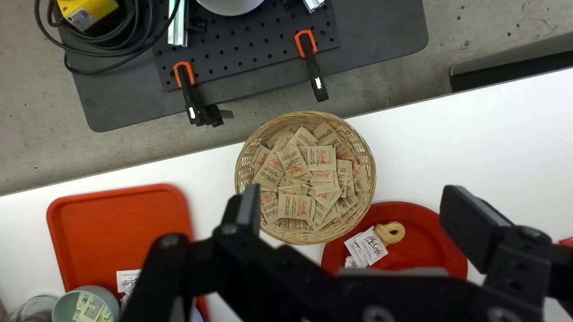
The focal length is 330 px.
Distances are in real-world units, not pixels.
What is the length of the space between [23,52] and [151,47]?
1438 millimetres

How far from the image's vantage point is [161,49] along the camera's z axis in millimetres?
564

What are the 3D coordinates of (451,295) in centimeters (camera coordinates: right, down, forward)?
(4.5, 3.6, 8.9)

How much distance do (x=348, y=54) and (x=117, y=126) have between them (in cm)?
43.0

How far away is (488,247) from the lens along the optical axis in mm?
125

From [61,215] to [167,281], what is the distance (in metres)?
0.711

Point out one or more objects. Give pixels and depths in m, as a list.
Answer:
- basket (368, 166): 0.510 m
- plate (429, 250): 0.619 m

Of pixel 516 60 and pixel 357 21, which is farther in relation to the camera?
pixel 516 60

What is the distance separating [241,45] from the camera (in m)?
0.542

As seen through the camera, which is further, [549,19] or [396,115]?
[549,19]

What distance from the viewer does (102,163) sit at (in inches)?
63.15

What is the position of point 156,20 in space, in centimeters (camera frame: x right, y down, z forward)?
(-21.8, -23.6, 55.0)

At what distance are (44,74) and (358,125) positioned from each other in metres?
1.630

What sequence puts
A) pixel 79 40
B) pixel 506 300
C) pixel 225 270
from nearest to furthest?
pixel 506 300, pixel 225 270, pixel 79 40

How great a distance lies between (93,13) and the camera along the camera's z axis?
1.735ft

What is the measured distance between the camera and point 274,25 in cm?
53.0

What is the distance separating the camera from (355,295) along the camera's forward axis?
0.254ft

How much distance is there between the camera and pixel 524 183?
0.585 m
